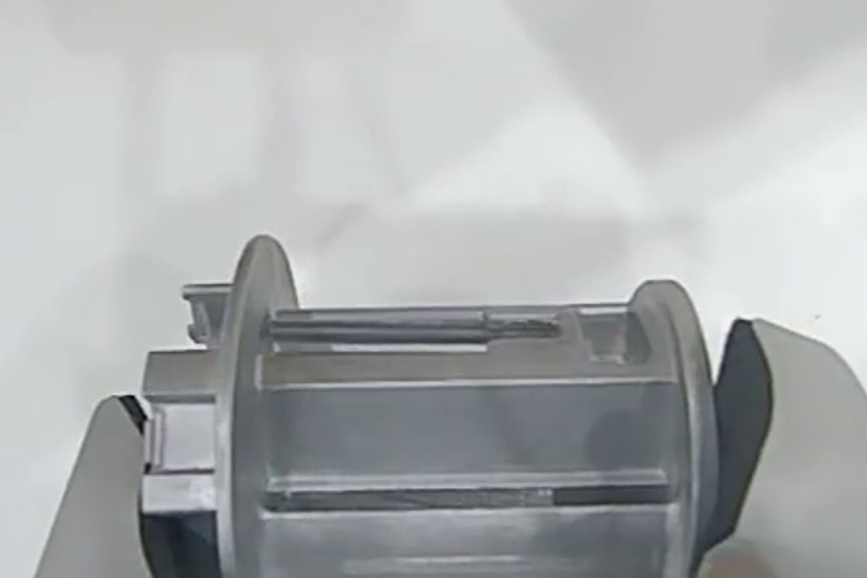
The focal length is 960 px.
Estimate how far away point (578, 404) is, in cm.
10.3
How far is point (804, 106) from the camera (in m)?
0.17
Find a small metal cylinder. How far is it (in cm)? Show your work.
Location: (375, 463)
Edge pixels: (145, 461), (711, 461)
Span in pixels = 711 − 145 = 566 px
Real span ≈ 6.0 cm
Depth = focal length × real span ÷ span in pixels = 960 × 6.0 ÷ 566 = 10.2 cm
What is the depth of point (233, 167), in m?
0.18
